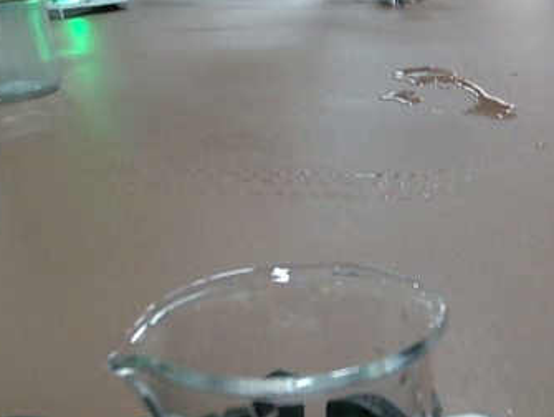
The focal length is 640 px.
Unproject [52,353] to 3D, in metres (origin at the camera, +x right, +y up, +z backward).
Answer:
(-0.078, -0.050, -0.242)

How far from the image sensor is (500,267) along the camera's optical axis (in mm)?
262

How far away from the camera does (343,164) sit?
38.1 cm

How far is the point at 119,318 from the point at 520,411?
0.15 m

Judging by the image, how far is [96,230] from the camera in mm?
331

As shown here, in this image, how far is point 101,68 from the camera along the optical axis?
0.68 m

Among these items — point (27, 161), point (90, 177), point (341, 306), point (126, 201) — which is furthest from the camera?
point (27, 161)

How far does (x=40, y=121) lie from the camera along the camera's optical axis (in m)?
0.52

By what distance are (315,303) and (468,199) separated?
0.627 feet

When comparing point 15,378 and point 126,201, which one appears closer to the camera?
point 15,378

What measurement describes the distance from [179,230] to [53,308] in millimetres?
72

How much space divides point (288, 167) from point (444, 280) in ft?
0.50

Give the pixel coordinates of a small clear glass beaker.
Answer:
(281, 383)

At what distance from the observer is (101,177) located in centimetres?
39.4

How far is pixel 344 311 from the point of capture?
0.501 feet

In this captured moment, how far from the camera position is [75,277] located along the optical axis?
290 millimetres

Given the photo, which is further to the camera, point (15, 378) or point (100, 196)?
point (100, 196)

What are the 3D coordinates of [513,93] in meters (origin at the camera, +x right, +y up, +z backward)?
(0.190, 0.092, -0.491)
